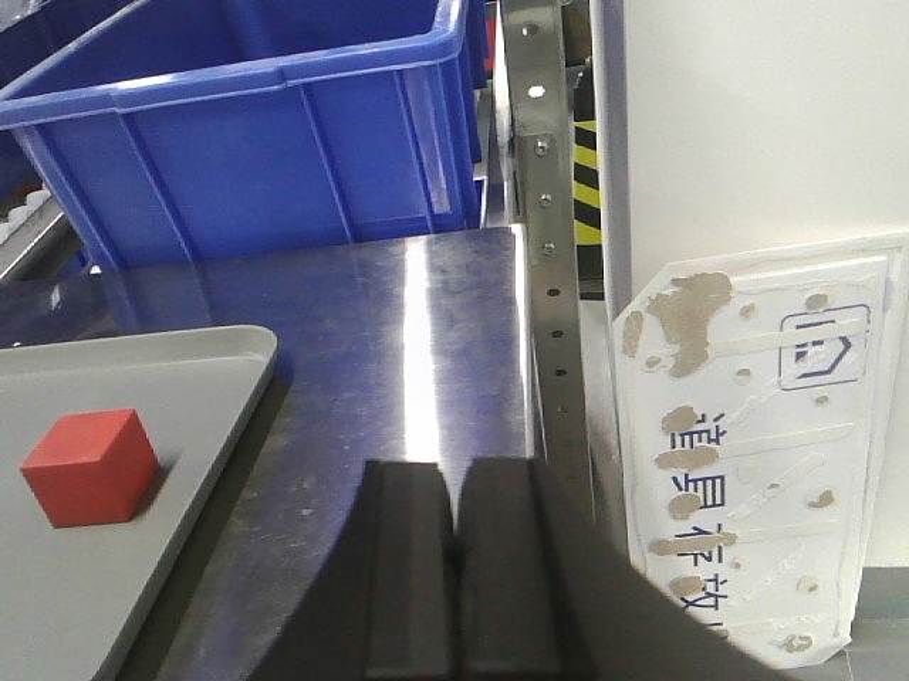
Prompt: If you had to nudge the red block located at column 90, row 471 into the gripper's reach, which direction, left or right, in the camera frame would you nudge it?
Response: right

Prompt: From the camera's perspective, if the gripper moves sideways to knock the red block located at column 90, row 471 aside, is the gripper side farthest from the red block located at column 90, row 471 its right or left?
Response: right

